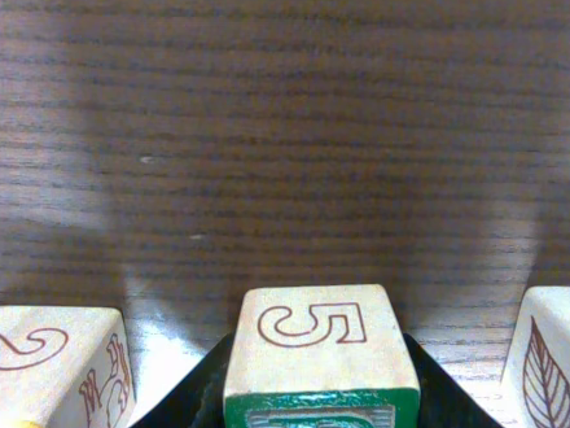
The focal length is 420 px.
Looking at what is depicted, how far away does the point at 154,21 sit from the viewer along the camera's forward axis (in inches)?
2.84

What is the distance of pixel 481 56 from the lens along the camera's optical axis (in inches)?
2.84

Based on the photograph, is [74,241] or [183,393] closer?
[183,393]

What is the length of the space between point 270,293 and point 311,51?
0.05 metres

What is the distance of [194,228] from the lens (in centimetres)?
8.6

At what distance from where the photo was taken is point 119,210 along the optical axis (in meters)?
0.09

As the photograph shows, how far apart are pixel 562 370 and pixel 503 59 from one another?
0.06 metres

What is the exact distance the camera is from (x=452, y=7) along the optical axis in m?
0.07

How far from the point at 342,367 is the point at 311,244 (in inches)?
1.06

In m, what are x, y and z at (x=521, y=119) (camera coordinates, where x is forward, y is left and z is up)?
(0.076, -0.045, 0.018)

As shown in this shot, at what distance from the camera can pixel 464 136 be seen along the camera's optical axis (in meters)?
0.08

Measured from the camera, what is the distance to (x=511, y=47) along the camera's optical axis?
71 millimetres

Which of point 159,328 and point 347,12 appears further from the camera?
point 159,328

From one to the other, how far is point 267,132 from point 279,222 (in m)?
0.02

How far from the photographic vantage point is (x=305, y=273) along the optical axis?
8.8 cm

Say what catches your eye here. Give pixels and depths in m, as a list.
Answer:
- brown wooden table (310,130): 0.078 m

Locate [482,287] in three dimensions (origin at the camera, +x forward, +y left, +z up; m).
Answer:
(0.088, -0.043, -0.016)
